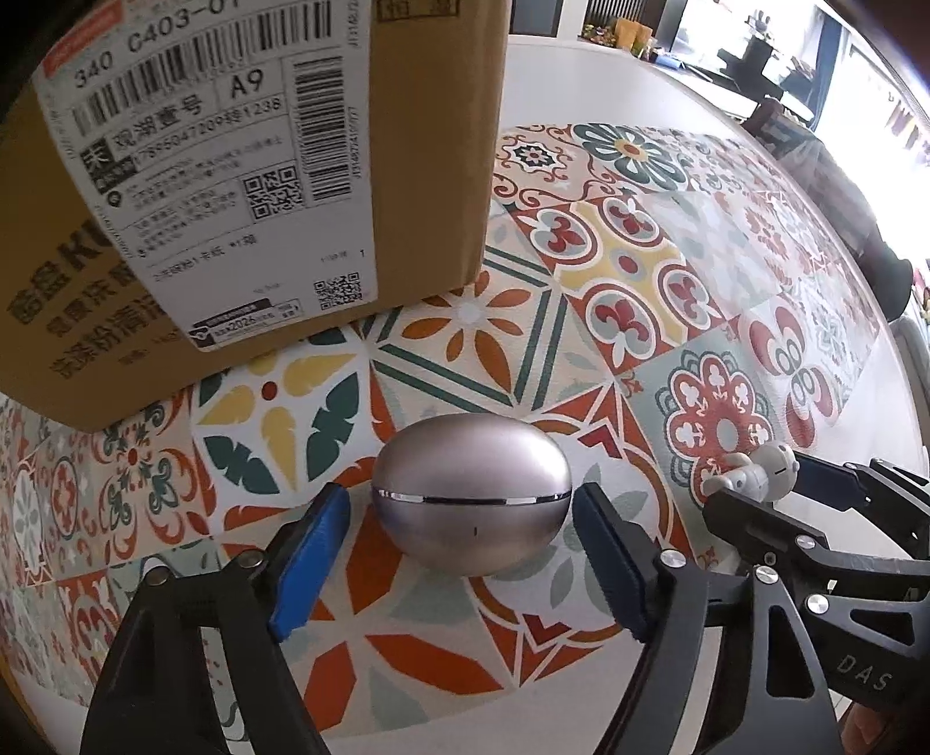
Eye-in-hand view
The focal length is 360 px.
(1) Going from the cardboard box at [428, 240] to the smooth silver oval case at [469, 493], what are the camera-frame left/right, up/down and forward/back distances? Round it.
Solution: Right 1cm, then down 8cm, then back 2cm
(2) Regarding the picture, is the cardboard box at [428, 240] down or up from the figurine at [763, 475]?
Solution: Up
(3) one word, left or right: which side of the cardboard box at [428, 240] is the figurine at [763, 475] on in the picture?
Solution: Right
(4) Assess: is the smooth silver oval case at [469, 493] narrow enough for a finger spread of 3.4cm? (yes/no)
Solution: No
